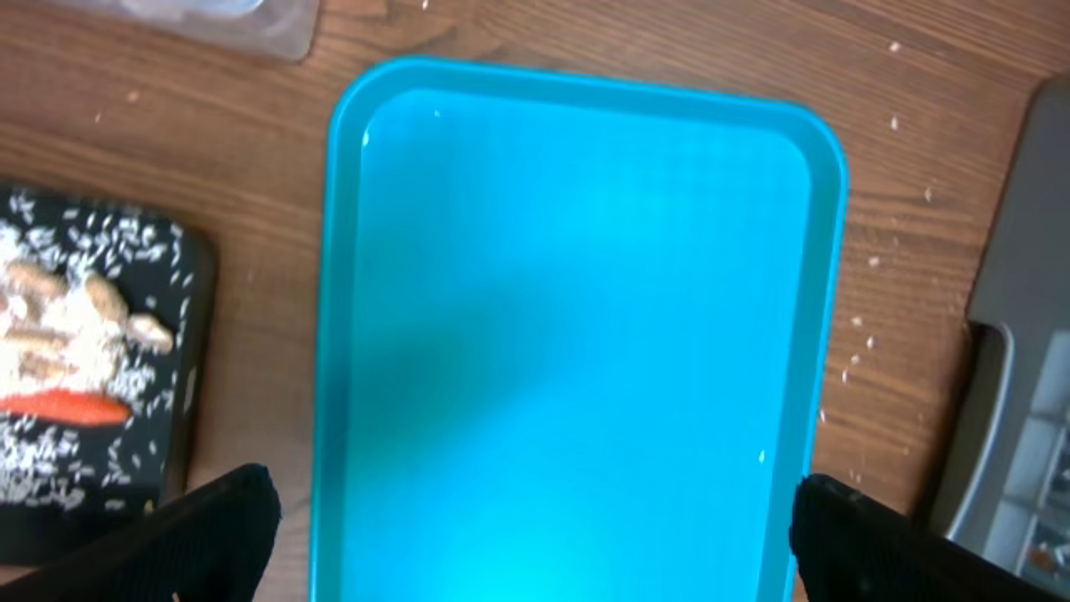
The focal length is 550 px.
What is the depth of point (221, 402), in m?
0.31
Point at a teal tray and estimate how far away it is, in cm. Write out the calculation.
Location: (585, 223)
Edge pixels: (320, 327), (822, 355)
Size in pixels = sqrt((822 - 320)**2 + (355 - 327)**2) = 503 px
True size ~ 30.2 cm
Depth = focal length * true size / size in pixels = 550 * 30.2 / 503 = 33.0 cm
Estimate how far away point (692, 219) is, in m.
0.33
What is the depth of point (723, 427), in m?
0.35
